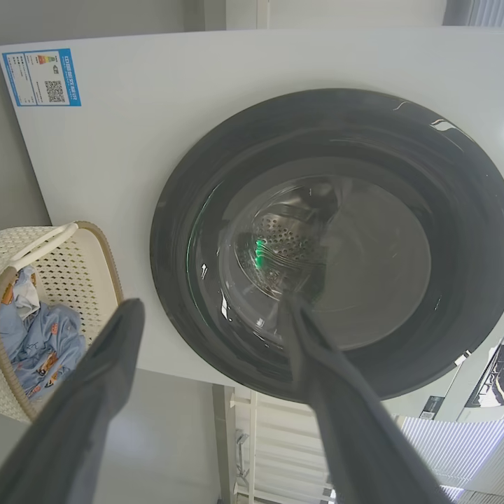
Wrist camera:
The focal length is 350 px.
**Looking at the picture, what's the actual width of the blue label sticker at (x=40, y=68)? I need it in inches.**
About 3 in, judging by the image.

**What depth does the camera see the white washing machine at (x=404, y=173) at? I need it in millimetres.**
Estimated at 392 mm.

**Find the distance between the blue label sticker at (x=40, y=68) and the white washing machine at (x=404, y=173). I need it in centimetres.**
About 46 cm apart.

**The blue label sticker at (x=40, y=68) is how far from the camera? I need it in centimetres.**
The blue label sticker at (x=40, y=68) sits about 43 cm away.

